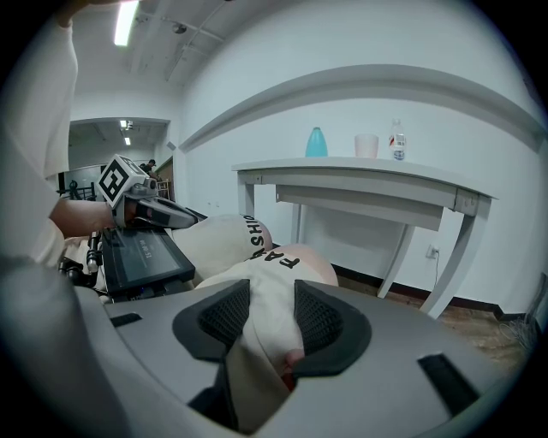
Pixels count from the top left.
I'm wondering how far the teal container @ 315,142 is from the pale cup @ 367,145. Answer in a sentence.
I get 168 mm.
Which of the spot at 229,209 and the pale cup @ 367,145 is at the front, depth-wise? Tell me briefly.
Should be the pale cup @ 367,145.
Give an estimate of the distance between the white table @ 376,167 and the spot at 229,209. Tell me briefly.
About 1700 mm apart.
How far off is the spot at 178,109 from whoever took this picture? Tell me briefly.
About 2135 mm.
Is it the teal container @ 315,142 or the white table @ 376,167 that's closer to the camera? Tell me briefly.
Looks like the white table.
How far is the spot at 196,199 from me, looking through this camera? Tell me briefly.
Somewhere near 2421 mm.
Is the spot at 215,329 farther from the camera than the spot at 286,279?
no
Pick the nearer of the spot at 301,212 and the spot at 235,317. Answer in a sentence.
The spot at 235,317 is closer to the camera.
